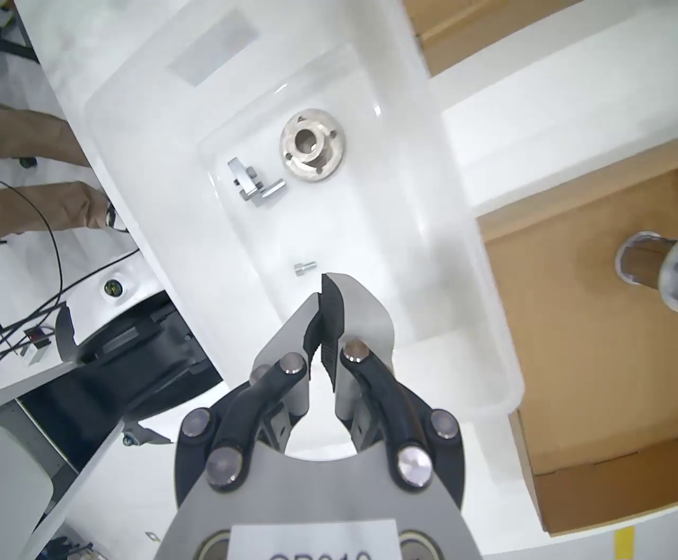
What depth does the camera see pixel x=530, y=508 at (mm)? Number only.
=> 302
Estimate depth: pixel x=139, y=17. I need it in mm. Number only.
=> 212
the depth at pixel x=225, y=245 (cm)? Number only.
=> 27
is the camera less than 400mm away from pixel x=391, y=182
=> yes
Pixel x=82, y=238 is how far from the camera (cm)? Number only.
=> 109
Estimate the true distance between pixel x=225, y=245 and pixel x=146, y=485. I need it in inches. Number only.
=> 63
